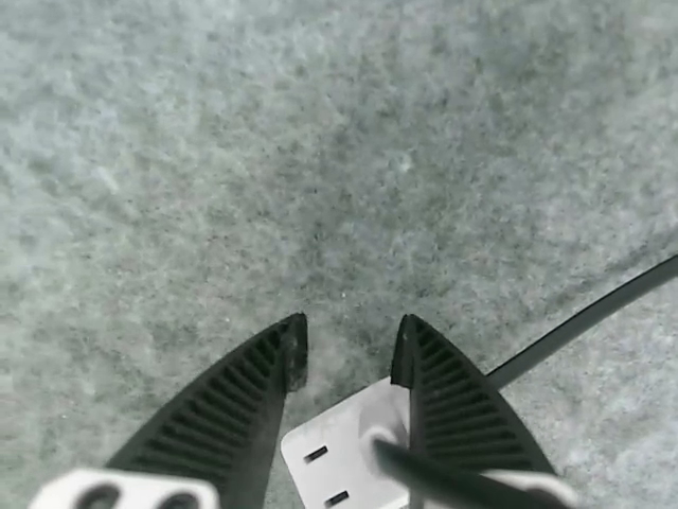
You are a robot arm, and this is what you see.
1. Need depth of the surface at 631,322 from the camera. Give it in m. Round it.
0.15 m
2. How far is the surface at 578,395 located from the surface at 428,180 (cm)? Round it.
9 cm
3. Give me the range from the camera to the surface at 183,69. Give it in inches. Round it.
5 in
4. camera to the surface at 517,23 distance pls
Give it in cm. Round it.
12 cm
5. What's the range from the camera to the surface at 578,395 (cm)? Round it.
15 cm
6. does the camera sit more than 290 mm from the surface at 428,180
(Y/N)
N
